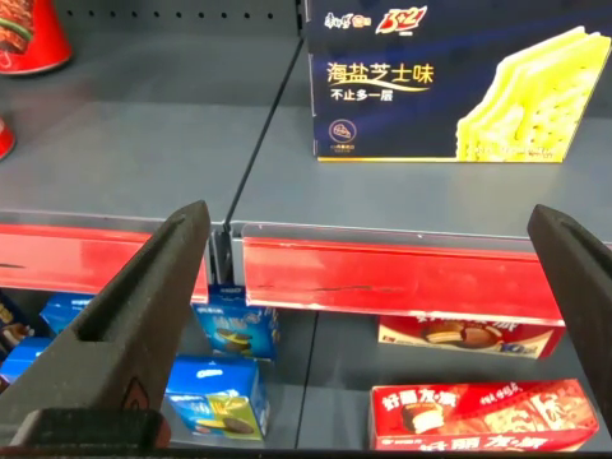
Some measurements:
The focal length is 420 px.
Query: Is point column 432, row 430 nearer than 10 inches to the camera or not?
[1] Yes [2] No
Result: [2] No
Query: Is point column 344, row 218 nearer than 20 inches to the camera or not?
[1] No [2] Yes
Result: [2] Yes
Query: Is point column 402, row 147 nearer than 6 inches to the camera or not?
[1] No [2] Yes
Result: [1] No
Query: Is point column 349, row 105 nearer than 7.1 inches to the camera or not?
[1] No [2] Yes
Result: [1] No
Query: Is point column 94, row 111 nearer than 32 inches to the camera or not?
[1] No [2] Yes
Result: [2] Yes
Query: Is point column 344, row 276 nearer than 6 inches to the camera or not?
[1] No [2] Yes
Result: [1] No
